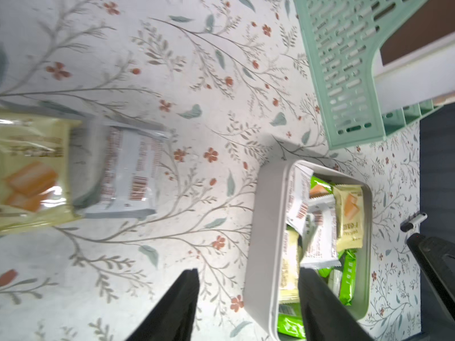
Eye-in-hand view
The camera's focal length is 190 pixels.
1. To close the sideways distance to the green packet at (290,320), should the arm shift left or right as seen by the wrist camera? Answer in JSON.
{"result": "right"}
2. If a robot told to pick up whichever of the yellow packet at (27,200) or the green packet at (290,320) is on the left grabbed the wrong one, which did it grab? Answer in JSON.
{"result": "the green packet"}
3. Reading the photo as a north-up map, which of the green packet at (290,320) or the yellow packet at (27,200) would you reach first when walking in from its northern edge? Answer in JSON.
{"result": "the yellow packet"}
